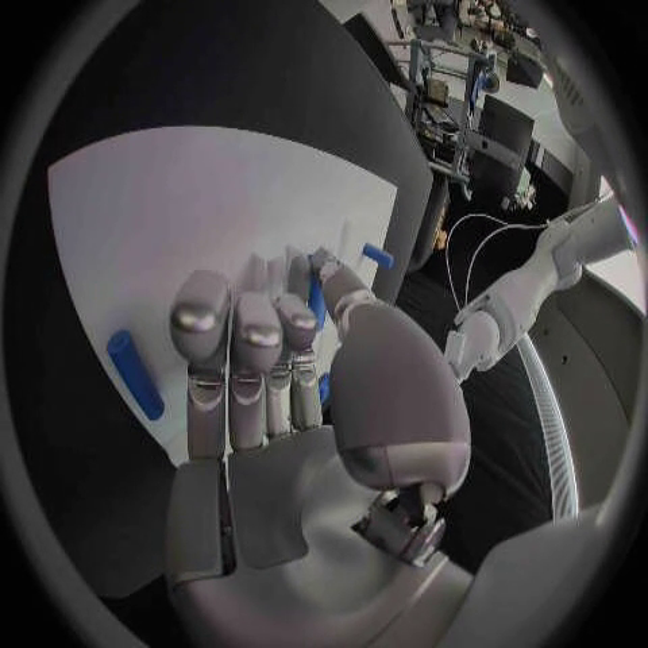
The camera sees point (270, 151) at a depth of 9.3 centimetres.
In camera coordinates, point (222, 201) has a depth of 8.6 centimetres.
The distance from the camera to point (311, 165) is 12.1 centimetres.
